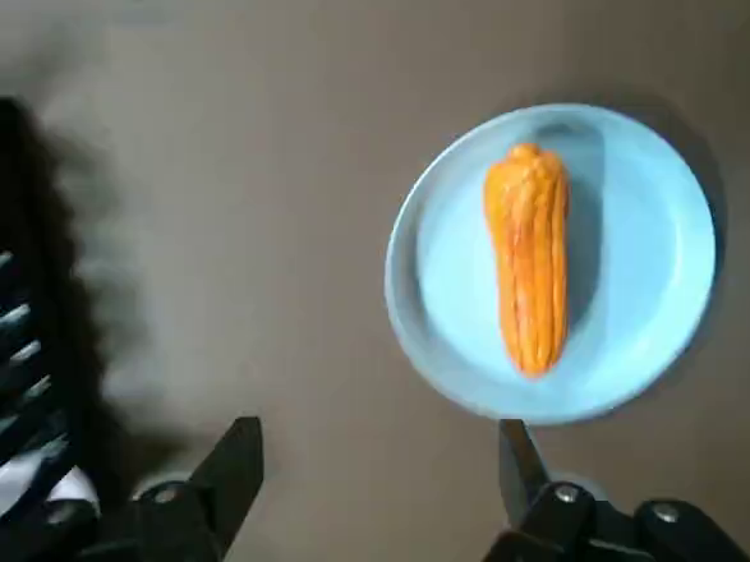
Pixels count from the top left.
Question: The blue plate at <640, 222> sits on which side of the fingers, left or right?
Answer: Right

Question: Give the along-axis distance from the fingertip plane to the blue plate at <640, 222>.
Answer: 14 cm

